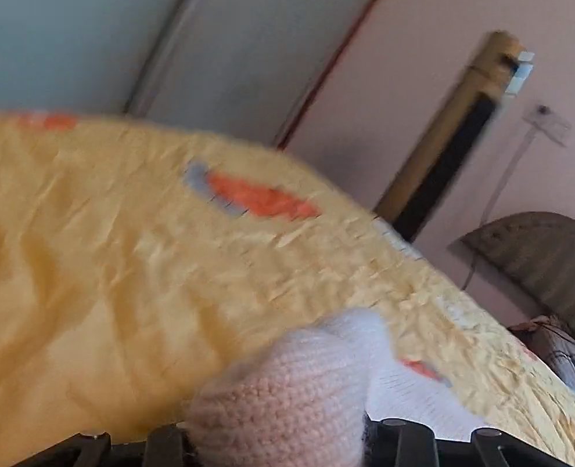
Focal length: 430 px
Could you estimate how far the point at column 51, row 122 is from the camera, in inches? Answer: 14.1 in
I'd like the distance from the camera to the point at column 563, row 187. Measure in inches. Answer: 50.3 in
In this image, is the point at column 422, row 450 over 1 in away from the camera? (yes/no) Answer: yes
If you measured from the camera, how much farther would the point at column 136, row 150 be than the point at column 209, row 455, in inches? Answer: 12.3 in
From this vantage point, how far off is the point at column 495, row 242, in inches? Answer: 53.6 in
